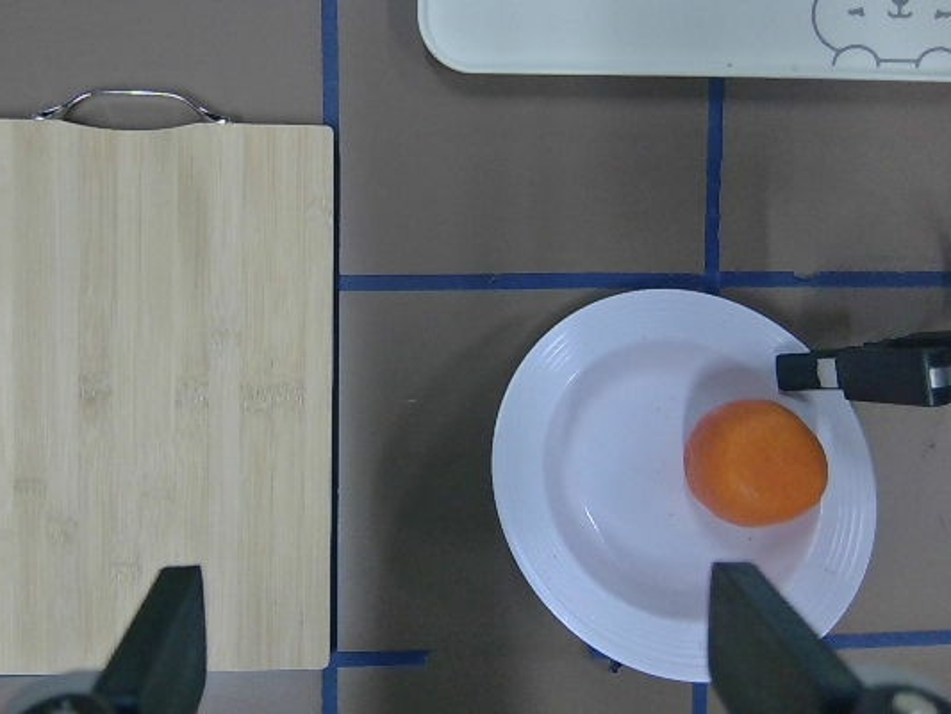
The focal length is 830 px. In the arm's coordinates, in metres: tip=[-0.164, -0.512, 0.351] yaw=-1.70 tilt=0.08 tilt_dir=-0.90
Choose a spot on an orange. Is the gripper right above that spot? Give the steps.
Orange: at (755, 459)
Spot straight below the gripper: (374, 352)
Offset right in the image ≈ 0.218 m
Offset up in the image ≈ -0.057 m
Image right, in the arm's axes = (cos(yaw), sin(yaw)) = (cos(-1.70), sin(-1.70)) = (-0.129, -0.992)
Image up, in the arm's axes = (-sin(yaw), cos(yaw)) = (0.992, -0.129)
Move = offset right × image right + offset up × image up = 0.218 × (-0.129, -0.992) + (-0.057) × (0.992, -0.129) = (-0.085, -0.209) m
Target = tip + move = (-0.164, -0.512) + (-0.085, -0.209) = (-0.249, -0.721) m
Distance to move = √((-0.085)² + (-0.209)²) = 0.226 m
Lined up (within 0.02 m)? 0.226 ≥ 0.02, so no
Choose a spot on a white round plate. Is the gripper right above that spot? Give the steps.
White round plate: at (612, 539)
Spot straight below the gripper: (374, 352)
Offset right in the image ≈ 0.147 m
Offset up in the image ≈ -0.117 m
Image right, in the arm's axes = (cos(yaw), sin(yaw)) = (cos(-1.70), sin(-1.70)) = (-0.129, -0.992)
Image up, in the arm's axes = (-sin(yaw), cos(yaw)) = (0.992, -0.129)
Move = offset right × image right + offset up × image up = 0.147 × (-0.129, -0.992) + (-0.117) × (0.992, -0.129) = (-0.135, -0.131) m
Target = tip + move = (-0.164, -0.512) + (-0.135, -0.131) = (-0.299, -0.643) m
Distance to move = √((-0.135)² + (-0.131)²) = 0.188 m
Lined up (within 0.02 m)? 0.188 ≥ 0.02, so no
